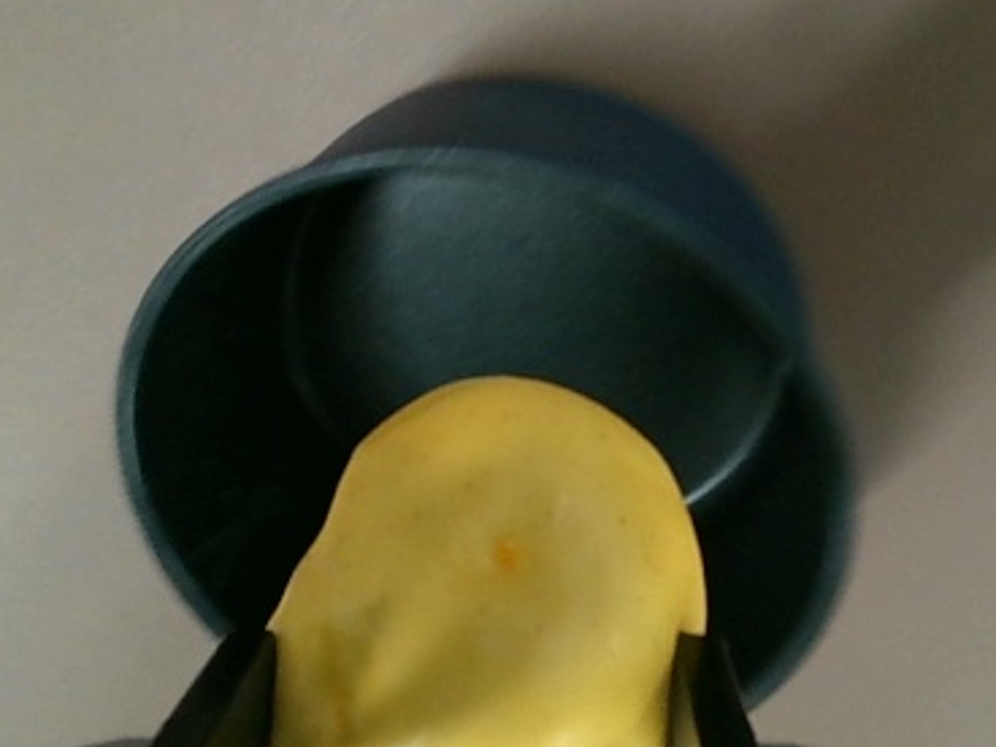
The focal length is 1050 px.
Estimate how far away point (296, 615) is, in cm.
15.3
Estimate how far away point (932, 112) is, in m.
0.258
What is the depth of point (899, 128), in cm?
26.1
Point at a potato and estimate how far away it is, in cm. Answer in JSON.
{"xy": [488, 664], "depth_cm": 13.6}
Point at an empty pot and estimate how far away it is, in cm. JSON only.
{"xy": [488, 326], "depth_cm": 29.0}
